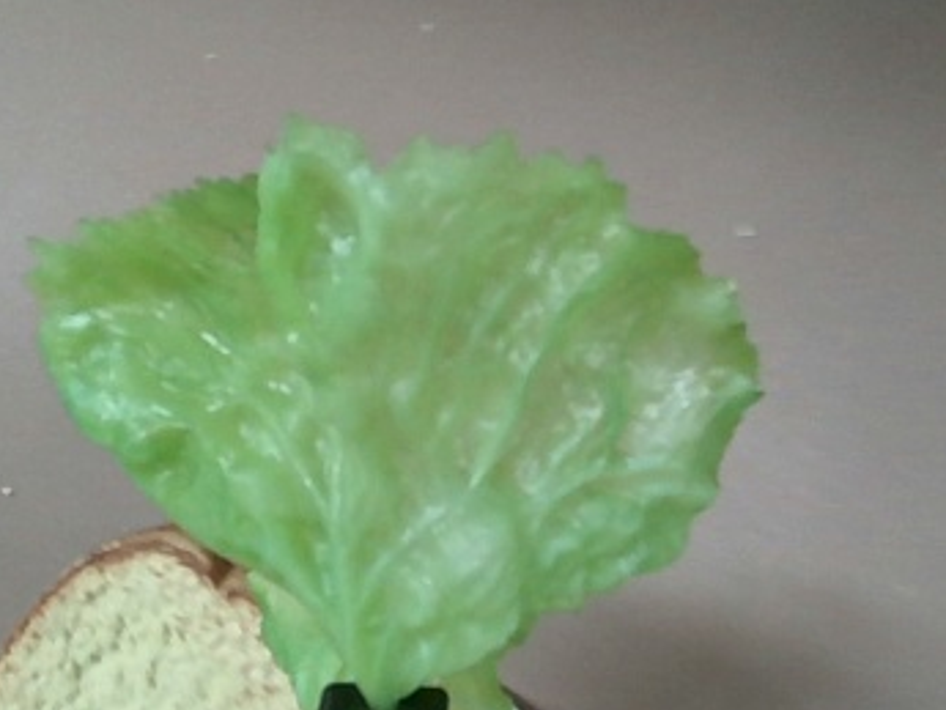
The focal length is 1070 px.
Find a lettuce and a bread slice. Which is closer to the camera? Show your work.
Lettuce: at (437, 393), depth ≈ 14.9 cm
Bread slice: at (138, 700), depth ≈ 27.8 cm
Comparison: 14.9 < 27.8
Closer: lettuce
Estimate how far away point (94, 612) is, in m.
0.291
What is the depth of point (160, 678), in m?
0.275
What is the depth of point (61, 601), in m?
0.298
